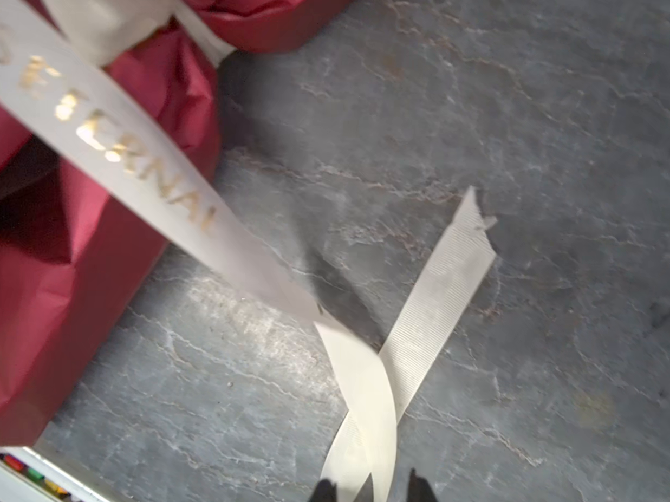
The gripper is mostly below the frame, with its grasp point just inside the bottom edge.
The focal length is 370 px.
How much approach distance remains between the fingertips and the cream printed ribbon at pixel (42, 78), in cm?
2.6 centimetres forward.

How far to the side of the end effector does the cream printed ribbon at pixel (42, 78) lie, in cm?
Maybe 6.8 centimetres left.

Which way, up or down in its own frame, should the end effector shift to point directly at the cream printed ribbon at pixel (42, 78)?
Go up.

